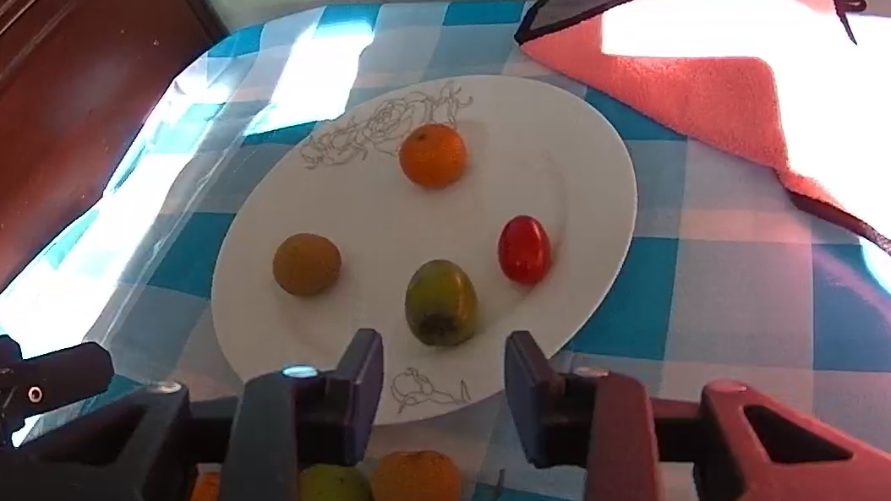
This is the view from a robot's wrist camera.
Of the yellow-green fruit at [439, 298] and the white plate at [547, 157], the more compact one in real life is the yellow-green fruit.
Moving the dark wooden headboard at [2, 127] over to the red tomato at [523, 244] requires a horizontal shift in the frame to the right.
For the yellow-green fruit at [439, 298] to get to the dark wooden headboard at [2, 127], it must be dragged across the image to the left.
The displacement taking the red tomato at [523, 244] to the white plate at [547, 157], expressed in the camera's left/right, up/down and forward/back, is 1.8 cm to the right, 3.7 cm up and 4.8 cm forward.
Judged by distance to the camera, the yellow-green fruit at [439, 298] versus the dark wooden headboard at [2, 127] is closer.
Toward the dark wooden headboard at [2, 127], the yellow-green fruit at [439, 298] must move in the image in this vertical direction: up.
